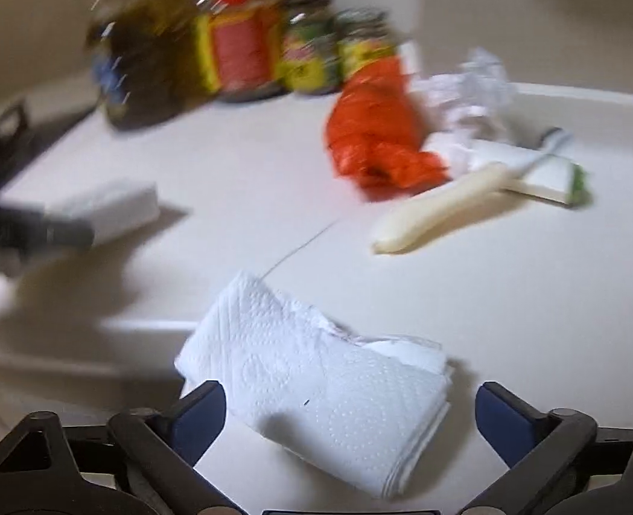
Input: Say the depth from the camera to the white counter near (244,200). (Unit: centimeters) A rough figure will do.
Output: 34 centimeters.
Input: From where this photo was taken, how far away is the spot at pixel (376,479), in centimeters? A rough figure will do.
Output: 14 centimeters.
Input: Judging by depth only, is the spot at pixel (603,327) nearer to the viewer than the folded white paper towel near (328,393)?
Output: Nope.
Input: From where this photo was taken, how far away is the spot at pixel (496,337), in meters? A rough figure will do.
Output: 0.20 meters.
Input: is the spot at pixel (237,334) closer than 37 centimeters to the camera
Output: Yep.
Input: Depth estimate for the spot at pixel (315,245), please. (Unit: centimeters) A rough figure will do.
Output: 28 centimeters.
